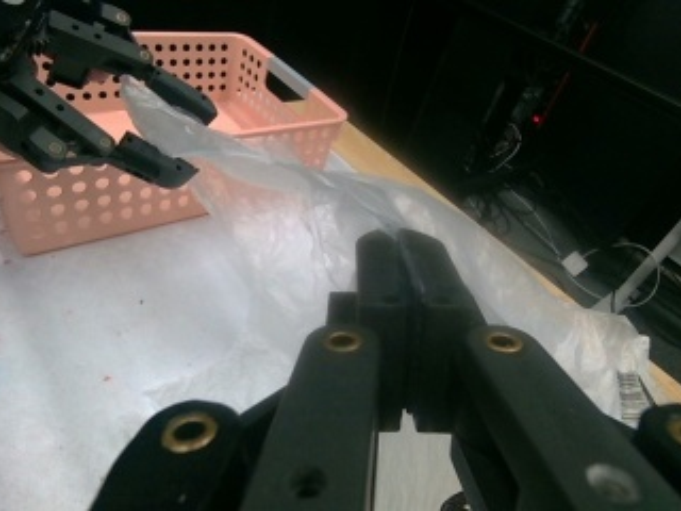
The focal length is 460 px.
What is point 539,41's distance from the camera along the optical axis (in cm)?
99.5

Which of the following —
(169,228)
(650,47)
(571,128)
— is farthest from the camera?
(571,128)

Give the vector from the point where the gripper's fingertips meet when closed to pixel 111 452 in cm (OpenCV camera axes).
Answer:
(-13.6, 9.8, 14.0)

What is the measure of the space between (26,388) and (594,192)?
182.7cm

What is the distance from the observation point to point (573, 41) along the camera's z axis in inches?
67.76

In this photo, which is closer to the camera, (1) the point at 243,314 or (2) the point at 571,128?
(1) the point at 243,314

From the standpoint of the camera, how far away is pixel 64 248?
350 millimetres

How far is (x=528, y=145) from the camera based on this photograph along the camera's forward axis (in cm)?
189.8

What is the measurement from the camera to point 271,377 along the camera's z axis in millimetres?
306

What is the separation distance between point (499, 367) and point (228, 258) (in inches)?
13.15

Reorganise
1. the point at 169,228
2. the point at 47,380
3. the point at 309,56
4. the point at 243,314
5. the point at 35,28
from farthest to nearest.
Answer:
the point at 309,56 → the point at 169,228 → the point at 243,314 → the point at 47,380 → the point at 35,28

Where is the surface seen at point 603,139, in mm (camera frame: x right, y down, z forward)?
(959, -423, 1640)

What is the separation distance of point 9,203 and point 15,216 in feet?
0.037

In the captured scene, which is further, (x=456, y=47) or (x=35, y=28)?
(x=456, y=47)

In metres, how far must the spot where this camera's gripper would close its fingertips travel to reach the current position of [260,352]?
0.225

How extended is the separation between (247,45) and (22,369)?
1.324ft

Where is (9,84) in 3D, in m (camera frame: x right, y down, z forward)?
(-0.146, -0.076, 0.209)

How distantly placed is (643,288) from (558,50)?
3.006 feet

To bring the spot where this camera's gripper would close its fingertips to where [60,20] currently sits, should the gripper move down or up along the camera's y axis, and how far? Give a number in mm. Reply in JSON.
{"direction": "up", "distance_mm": 128}

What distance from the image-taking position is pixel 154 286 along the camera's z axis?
342 mm

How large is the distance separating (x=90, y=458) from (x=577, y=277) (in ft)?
5.551

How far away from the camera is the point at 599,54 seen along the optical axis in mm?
1700

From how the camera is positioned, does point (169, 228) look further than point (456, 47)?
No

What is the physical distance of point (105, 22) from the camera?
260 mm

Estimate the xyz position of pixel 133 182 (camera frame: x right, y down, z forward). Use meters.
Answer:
(-0.151, -0.054, 0.342)

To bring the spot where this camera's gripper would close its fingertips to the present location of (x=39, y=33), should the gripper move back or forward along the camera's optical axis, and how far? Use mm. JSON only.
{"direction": "forward", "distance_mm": 112}

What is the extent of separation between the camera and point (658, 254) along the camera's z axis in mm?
1384
